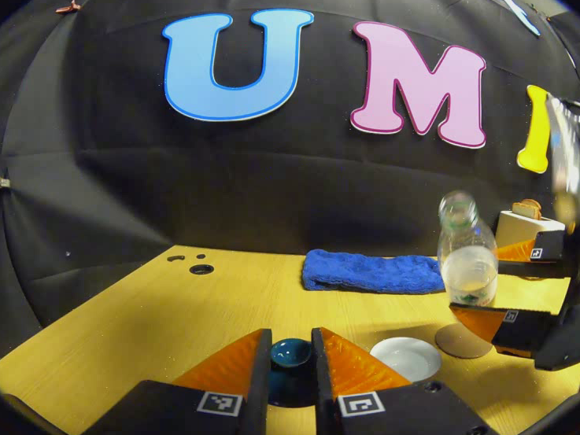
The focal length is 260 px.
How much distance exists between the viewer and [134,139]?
0.468m

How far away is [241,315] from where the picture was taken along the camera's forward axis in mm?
365

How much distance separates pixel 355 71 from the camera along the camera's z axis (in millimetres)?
424

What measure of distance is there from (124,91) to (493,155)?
35.01 inches

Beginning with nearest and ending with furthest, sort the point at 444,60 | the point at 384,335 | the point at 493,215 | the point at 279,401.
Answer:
1. the point at 279,401
2. the point at 384,335
3. the point at 444,60
4. the point at 493,215

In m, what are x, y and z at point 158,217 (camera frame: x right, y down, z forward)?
(-0.333, 0.000, 0.587)

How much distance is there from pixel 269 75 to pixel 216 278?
469 millimetres

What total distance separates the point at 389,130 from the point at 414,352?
0.458 m

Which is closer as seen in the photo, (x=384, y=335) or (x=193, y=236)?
(x=384, y=335)

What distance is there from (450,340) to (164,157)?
656 mm

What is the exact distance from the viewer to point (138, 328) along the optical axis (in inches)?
11.19

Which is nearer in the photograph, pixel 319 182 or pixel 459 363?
pixel 459 363

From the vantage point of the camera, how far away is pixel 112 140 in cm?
46.0

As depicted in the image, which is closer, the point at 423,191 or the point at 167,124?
the point at 167,124

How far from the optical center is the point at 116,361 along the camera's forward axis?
0.205 metres

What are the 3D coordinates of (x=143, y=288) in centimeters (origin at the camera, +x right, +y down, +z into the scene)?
(-27.3, 15.0, 40.3)

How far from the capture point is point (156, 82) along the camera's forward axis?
410 millimetres

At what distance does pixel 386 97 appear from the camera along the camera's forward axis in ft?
1.449

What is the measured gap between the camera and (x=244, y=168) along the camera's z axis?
0.517 meters

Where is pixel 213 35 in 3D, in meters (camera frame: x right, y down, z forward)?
(-0.155, -0.416, 0.370)

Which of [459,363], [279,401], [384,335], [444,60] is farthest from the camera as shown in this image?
[444,60]

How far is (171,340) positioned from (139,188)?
420 millimetres

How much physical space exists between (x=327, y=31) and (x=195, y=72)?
286 millimetres
